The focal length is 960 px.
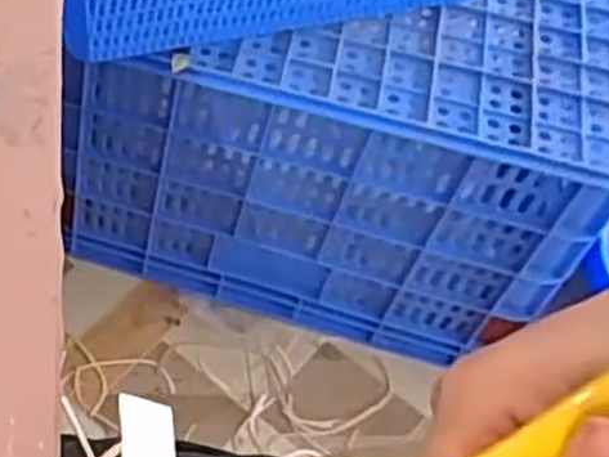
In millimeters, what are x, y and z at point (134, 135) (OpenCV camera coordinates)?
(-182, -100, 1032)

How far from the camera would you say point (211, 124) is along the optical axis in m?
0.999

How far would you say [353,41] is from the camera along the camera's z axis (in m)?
1.010

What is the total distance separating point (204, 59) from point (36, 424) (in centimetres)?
63.9

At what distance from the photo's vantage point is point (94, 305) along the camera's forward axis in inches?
46.67

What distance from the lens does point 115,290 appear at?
1.205 meters

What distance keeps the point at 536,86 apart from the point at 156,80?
376 millimetres

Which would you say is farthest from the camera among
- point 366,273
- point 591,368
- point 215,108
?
point 366,273

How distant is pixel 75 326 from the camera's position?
1.150 metres

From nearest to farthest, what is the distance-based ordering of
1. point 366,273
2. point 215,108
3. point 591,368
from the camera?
point 591,368 → point 215,108 → point 366,273

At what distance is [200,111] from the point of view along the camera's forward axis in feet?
3.247

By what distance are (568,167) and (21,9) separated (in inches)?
24.66

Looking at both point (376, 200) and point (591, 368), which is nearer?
point (591, 368)

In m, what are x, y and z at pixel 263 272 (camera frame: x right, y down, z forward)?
(-0.052, 0.052, 1.184)

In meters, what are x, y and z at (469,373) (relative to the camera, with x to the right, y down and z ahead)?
(0.046, 0.043, 0.315)

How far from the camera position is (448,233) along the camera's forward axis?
1078mm

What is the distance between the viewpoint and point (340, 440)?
1.163 meters

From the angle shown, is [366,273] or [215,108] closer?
[215,108]

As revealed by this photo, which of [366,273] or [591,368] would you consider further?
[366,273]

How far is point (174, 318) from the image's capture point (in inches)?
47.04

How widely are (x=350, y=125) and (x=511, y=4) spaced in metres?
0.269

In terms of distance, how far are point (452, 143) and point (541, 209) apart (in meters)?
0.113

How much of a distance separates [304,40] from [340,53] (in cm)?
3.9
